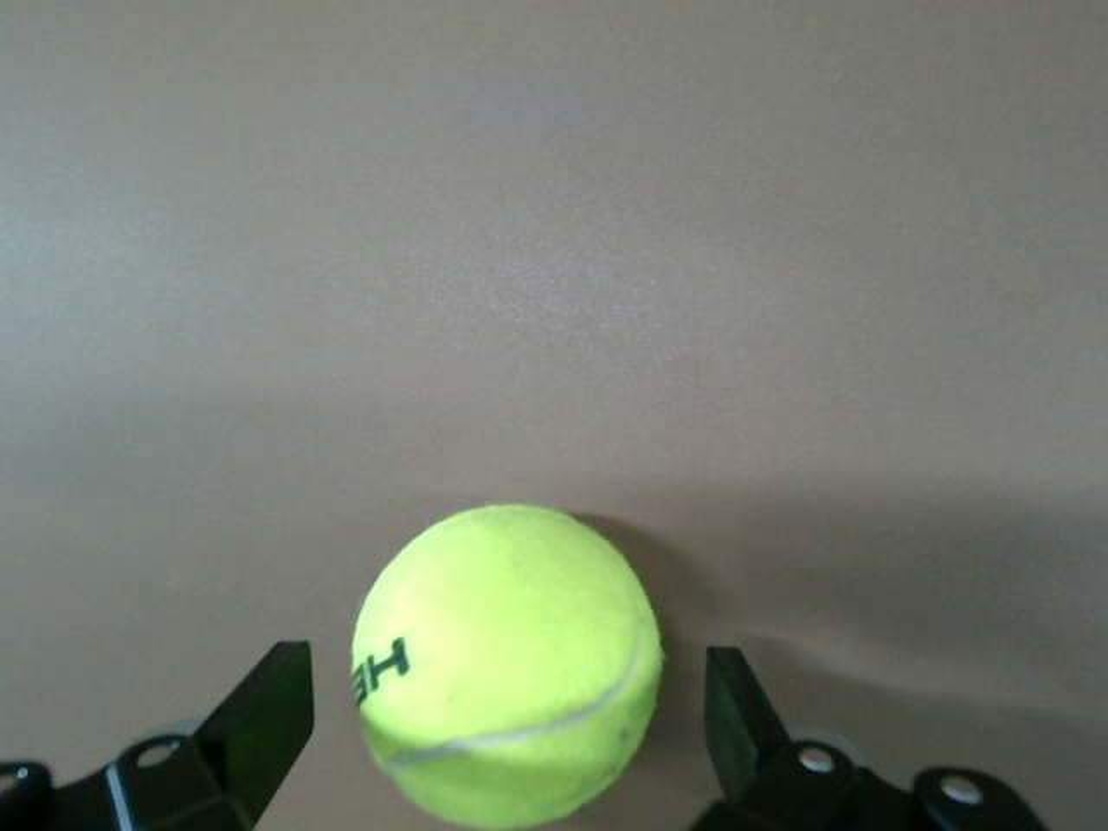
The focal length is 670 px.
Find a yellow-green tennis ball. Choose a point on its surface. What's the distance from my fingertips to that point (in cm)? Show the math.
Where the fingertips would meet: at (514, 662), depth ≈ 16.4 cm
Yellow-green tennis ball: at (509, 653), depth ≈ 11.9 cm
Ahead = object depth - fingertip depth = 11.9 - 16.4 = -4.5 cm
Right of the fingertips ≈ 0.2 cm
Down from the fingertips ≈ -1.8 cm
Distance = sqrt(ahead^2 + right^2 + down^2) = sqrt((-4.5)^2 + 0.2^2 + (-1.8)^2) = 4.9 cm
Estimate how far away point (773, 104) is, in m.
0.163
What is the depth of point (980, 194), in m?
0.151
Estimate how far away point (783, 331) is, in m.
0.162
